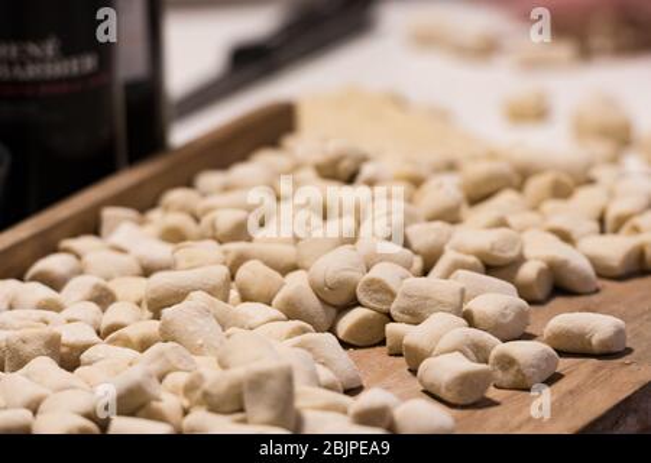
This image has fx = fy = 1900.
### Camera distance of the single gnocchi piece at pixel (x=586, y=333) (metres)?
0.584 m.

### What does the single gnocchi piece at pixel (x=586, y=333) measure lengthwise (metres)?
0.025 m.

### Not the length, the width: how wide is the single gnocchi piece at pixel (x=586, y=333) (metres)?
0.013 m.

